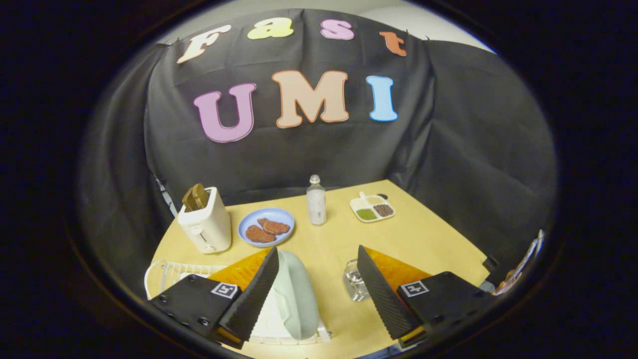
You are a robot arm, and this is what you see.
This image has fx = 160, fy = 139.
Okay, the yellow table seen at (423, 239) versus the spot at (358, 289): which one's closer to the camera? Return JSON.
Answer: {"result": "spot at (358, 289)"}
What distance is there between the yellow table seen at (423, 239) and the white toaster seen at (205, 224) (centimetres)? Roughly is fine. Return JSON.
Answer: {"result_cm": 70}
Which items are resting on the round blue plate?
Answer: Brown, flat pieces of food
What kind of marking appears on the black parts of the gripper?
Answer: Square black-and-white fiducial markers
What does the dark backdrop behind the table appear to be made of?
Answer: Black fabric
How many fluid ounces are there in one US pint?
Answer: 16 US fluid ounces
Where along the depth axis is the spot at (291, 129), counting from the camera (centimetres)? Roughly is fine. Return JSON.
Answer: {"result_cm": 75}
